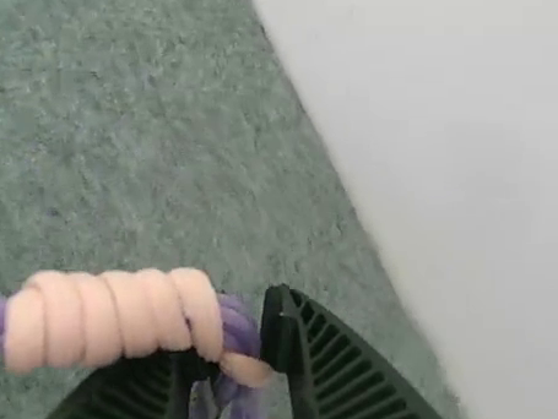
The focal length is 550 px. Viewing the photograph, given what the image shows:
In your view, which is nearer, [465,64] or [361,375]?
[361,375]

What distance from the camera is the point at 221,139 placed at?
1.173 ft

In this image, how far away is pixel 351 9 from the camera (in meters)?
0.340

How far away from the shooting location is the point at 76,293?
0.092m

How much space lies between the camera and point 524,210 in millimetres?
332

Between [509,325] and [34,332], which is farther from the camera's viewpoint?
[509,325]

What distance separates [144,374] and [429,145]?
0.961 ft

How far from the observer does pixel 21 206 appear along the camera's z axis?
28.2 centimetres

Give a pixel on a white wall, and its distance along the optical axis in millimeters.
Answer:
[486, 137], 323 millimeters

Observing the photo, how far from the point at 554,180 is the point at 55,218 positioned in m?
0.272

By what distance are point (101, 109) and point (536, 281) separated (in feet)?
0.944

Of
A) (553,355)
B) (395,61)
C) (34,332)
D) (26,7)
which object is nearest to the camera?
(34,332)

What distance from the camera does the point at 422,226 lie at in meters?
0.393

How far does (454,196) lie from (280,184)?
4.59 inches

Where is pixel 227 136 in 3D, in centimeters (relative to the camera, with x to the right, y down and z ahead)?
(-3.3, -4.7, 36.0)

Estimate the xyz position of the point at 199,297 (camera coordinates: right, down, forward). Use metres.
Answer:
(-0.014, 0.015, 0.097)

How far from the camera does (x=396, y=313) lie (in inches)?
16.58

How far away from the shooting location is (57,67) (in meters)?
0.305
